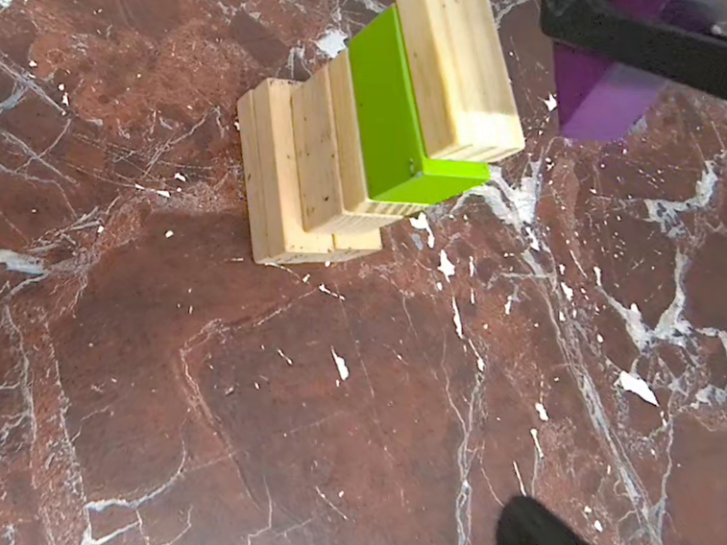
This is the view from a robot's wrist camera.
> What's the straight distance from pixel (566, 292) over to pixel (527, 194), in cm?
It's about 5.4 cm.
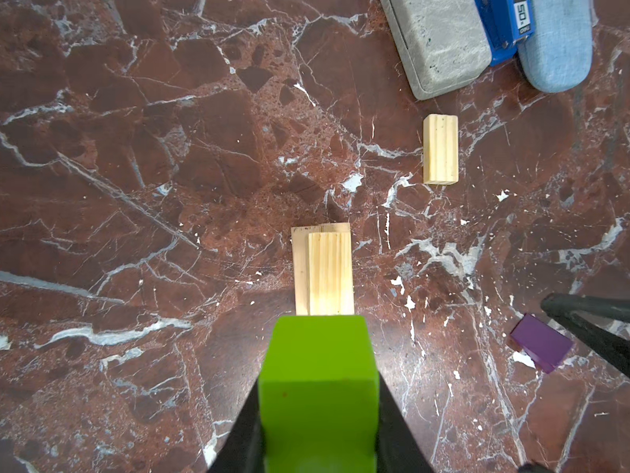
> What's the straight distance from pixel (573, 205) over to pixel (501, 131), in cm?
It's about 10.9 cm.
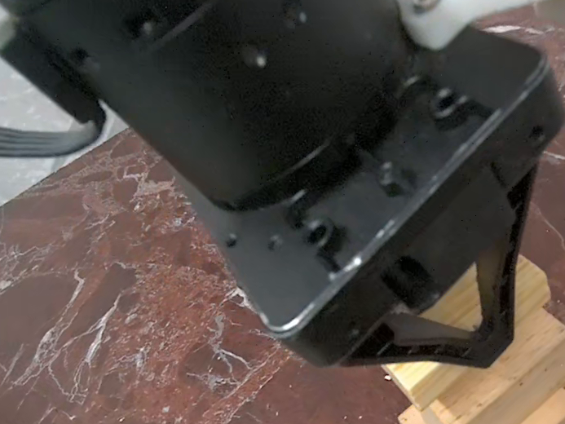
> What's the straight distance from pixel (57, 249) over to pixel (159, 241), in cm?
It's about 10.3 cm.
